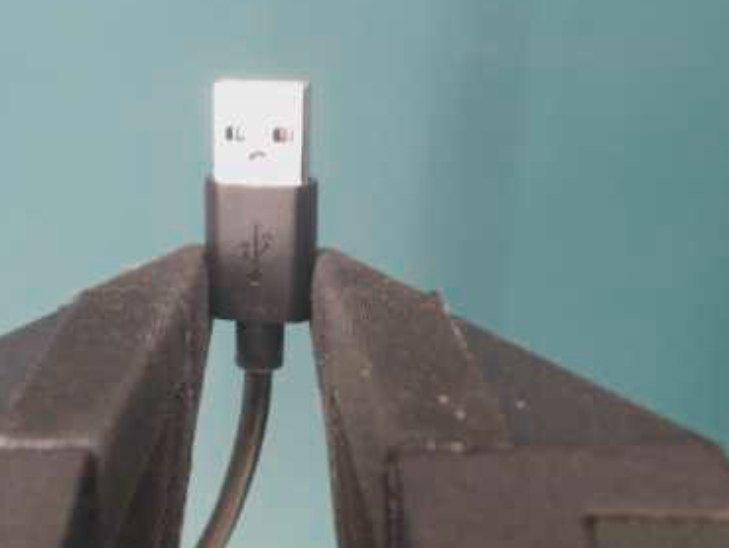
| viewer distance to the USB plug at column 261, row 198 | 15.4 cm. |
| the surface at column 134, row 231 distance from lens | 28.4 cm. |
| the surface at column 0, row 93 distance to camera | 26.9 cm. |
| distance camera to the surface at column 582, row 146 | 32.5 cm. |
